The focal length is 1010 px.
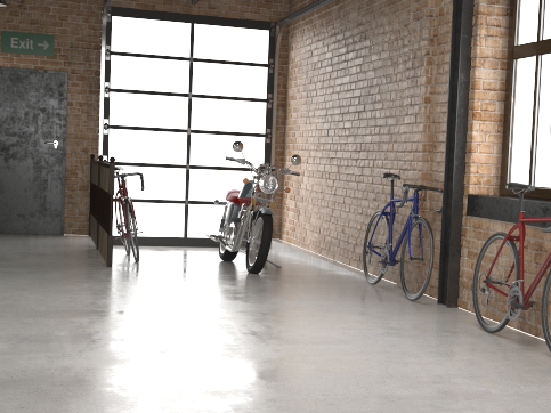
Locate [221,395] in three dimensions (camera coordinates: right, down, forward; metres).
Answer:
(-0.25, 0.89, 4.80)

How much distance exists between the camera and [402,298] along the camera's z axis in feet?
27.7

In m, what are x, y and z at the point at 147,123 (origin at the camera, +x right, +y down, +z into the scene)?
(-1.66, -1.09, 13.68)

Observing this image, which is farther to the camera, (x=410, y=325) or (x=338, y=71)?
(x=338, y=71)

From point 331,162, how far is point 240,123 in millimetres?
2592

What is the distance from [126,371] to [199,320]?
1.72 m

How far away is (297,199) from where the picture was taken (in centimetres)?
1322

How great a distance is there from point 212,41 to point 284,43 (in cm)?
98

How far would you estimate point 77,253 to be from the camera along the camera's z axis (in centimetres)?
1116

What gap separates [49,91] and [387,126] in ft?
17.4

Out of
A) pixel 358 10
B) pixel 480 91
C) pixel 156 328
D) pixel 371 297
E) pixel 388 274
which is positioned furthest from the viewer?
pixel 358 10

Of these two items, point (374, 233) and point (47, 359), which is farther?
point (374, 233)

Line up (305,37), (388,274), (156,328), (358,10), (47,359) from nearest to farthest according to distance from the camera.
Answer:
(47,359)
(156,328)
(388,274)
(358,10)
(305,37)

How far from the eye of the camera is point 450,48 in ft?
27.2

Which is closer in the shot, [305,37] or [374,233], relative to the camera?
[374,233]

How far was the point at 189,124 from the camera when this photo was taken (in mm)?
13787

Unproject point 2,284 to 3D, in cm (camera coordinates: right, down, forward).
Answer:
(-218, 64, 847)

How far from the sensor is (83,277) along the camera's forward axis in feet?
29.9

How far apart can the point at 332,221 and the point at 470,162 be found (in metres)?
3.89

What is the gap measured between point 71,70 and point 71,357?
8.36 m

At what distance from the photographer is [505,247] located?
23.5 ft

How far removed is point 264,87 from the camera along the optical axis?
45.9ft

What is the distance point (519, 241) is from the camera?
6487 mm
